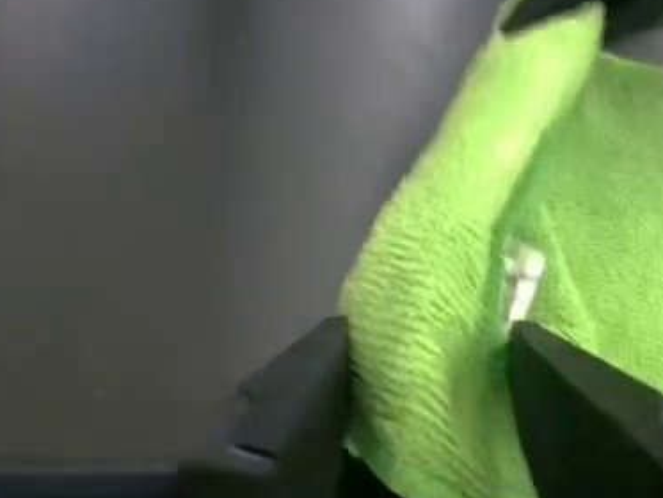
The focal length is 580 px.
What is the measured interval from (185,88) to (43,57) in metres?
0.041

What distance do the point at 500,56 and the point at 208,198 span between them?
8.6 cm

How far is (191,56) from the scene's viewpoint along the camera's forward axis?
0.589 ft

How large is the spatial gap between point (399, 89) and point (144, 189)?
8.4 cm

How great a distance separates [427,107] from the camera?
0.180m

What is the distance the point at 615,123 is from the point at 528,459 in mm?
114

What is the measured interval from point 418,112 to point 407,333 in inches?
3.84

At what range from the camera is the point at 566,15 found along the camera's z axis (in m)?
0.153

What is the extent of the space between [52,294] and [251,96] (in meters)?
0.079

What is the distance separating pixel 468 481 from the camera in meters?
0.096

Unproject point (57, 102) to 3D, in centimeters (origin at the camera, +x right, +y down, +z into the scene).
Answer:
(-7.5, -4.0, 16.3)

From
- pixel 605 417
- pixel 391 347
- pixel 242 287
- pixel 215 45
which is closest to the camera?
pixel 605 417

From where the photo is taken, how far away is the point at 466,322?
0.104 meters

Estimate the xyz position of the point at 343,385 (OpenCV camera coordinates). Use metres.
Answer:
(0.002, 0.021, 0.091)

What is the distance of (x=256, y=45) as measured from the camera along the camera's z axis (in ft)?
0.611

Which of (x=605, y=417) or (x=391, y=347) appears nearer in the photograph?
(x=605, y=417)

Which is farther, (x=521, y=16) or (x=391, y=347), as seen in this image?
(x=521, y=16)

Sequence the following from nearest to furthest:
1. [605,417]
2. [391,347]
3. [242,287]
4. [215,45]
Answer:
[605,417] → [391,347] → [242,287] → [215,45]

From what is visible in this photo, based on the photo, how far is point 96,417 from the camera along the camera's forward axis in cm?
11.9

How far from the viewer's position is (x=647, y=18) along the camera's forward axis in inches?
6.09

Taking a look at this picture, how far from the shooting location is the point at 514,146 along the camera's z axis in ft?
0.421

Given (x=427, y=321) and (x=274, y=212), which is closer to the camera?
(x=427, y=321)

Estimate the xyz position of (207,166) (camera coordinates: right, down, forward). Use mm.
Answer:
(-33, -22, 157)
